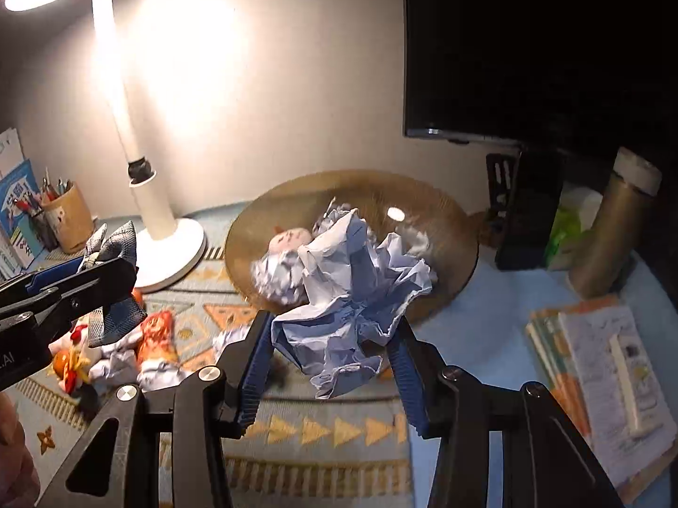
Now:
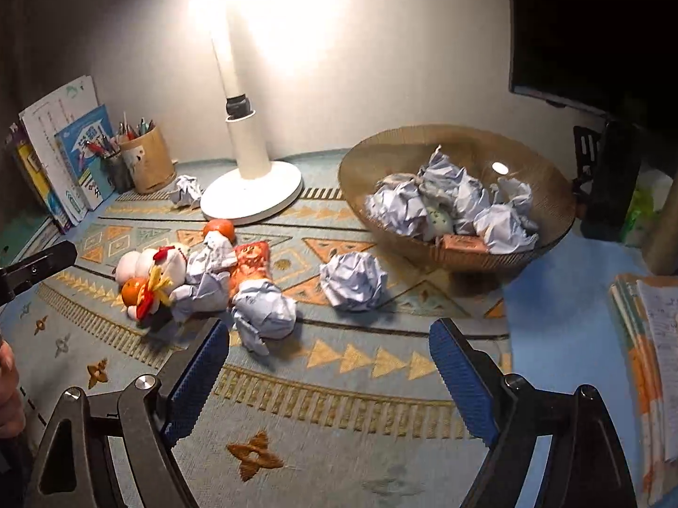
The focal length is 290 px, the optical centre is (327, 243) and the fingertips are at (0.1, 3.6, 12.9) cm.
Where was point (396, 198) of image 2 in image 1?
[279, 266]
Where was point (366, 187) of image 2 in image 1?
[261, 246]
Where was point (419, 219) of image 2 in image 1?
[304, 284]
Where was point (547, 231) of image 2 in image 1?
[447, 281]
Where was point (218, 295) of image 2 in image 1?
[127, 372]
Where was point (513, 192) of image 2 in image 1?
[409, 243]
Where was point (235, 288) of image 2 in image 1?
[140, 366]
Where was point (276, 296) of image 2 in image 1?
[172, 374]
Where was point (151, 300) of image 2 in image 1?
[74, 377]
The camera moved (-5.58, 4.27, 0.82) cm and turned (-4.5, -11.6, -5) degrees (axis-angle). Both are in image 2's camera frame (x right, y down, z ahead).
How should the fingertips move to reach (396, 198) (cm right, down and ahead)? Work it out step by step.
In image 1: (279, 266)
Lens distortion: small
With the camera's turn undone = (279, 266) rotated by (4.5, 11.6, 5) degrees = (337, 241)
Shift in x = 337 − 396 = -59 px
Pixels from centre = 337 − 327 = 10 px
Depth = (focal length × move right − pixels from centre × move ahead) / shift = (290 × (-5.58) − 10 × 0.82) / (-59) = (-1618.2 − 8.2) / (-59) = -1626.4 / (-59) = 27.6 cm
Right of the camera ≈ 6.8 cm
Down from the camera ≈ -4.4 cm
From the fingertips = (right, down, depth) − fingertips = (6.8, -4.4, 27.6) − (0.1, 3.6, 12.9) = (6.7, -8.0, 14.7) cm
Between the fingers? no
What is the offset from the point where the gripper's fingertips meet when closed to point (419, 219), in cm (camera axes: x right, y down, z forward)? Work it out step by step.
In image 1: (304, 284)
Lens distortion: too large to triangulate
Estimated depth ≈ 25.9 cm
Right of the camera ≈ 8.6 cm
Down from the camera ≈ -2.3 cm
From the fingertips = (right, down, depth) − fingertips = (8.6, -2.3, 25.9) − (0.1, 3.6, 12.9) = (8.5, -5.9, 13.0) cm
Between the fingers? no
